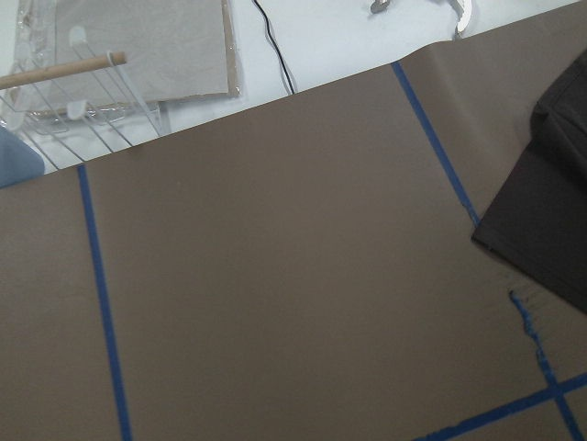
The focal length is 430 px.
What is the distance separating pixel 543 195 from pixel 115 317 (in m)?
0.40

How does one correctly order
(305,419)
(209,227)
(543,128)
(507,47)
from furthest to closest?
(507,47) → (543,128) → (209,227) → (305,419)

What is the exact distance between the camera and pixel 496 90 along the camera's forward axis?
1.487ft

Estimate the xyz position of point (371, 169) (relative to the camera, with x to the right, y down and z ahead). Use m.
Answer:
(0.075, -0.051, 0.408)

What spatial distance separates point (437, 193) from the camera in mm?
404

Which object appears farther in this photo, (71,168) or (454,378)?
(71,168)

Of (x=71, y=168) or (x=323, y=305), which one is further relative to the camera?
(x=71, y=168)

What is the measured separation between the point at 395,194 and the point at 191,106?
0.840ft

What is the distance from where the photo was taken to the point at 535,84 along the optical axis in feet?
1.51

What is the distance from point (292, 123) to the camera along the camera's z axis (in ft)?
1.38

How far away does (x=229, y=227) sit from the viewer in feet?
1.24

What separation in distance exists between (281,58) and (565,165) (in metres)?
0.36

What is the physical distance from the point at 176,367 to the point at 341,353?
0.13 metres

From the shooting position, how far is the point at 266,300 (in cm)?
35.6

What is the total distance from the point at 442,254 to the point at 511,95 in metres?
0.20

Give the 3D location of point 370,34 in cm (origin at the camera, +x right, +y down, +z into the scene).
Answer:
(10.8, -26.8, 60.7)

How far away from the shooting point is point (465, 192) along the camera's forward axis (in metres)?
0.41

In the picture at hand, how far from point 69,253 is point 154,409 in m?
0.15

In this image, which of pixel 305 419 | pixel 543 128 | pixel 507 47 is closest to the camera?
pixel 305 419

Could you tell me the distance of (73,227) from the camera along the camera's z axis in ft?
1.21

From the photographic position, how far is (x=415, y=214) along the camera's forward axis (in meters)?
0.39

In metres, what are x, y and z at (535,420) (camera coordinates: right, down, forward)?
(0.190, 0.155, 0.334)

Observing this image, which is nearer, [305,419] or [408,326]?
[305,419]
